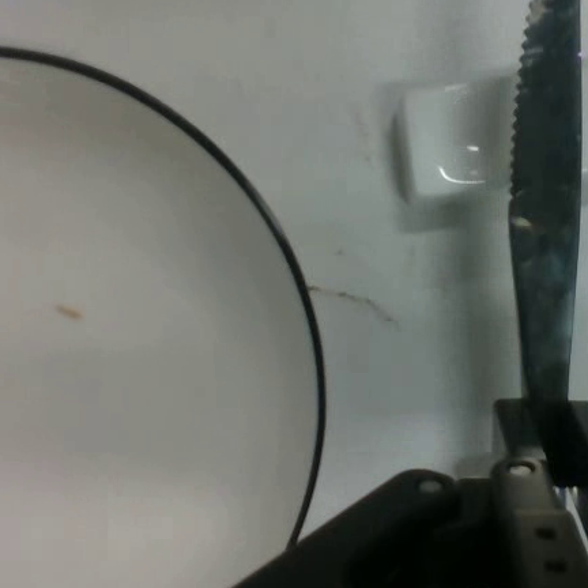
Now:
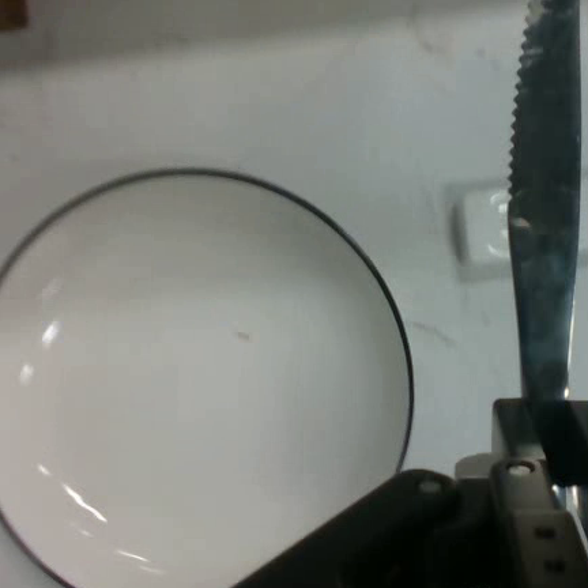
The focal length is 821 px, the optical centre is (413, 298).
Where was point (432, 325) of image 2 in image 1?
[364, 295]
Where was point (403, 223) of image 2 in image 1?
[319, 143]
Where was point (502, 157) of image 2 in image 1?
[467, 42]
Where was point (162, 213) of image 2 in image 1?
out of view
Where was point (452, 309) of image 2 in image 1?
[394, 271]
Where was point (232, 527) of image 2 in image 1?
out of view
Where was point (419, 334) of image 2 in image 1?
[346, 307]
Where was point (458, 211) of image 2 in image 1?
[398, 123]
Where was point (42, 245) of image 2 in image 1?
out of view
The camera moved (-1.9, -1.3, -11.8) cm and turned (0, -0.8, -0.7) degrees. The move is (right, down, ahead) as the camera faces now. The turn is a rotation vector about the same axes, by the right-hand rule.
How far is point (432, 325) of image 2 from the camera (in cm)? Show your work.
In image 1: (364, 295)
Lens distortion: small
Without the rotation = (364, 295) rotated by (0, 0.8, 0.7) degrees = (376, 294)
Disparity in x = 376 − 432 = -56 px
Pixels from centre = 376 − 413 = -37 px
Depth = (focal length × move right − pixels from centre × move ahead) ÷ disparity = (821 × (-1.9) − (-37) × (-11.8)) ÷ (-56) = (-1559.9 − 436.6) ÷ (-56) = -1996.5 ÷ (-56) = 35.7 cm
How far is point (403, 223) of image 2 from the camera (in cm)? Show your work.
In image 1: (319, 143)
Lens distortion: small
Without the rotation = (319, 143) rotated by (0, 0.8, 0.7) degrees = (332, 142)
Disparity in y = 142 − 223 = -81 px
Pixels from centre = 142 − 298 = -156 px
Depth = (focal length × move down − pixels from centre × move ahead) ÷ disparity = (821 × (-1.3) − (-156) × (-11.8)) ÷ (-81) = (-1067.3 − 1840.8) ÷ (-81) = -2908.1 ÷ (-81) = 35.9 cm
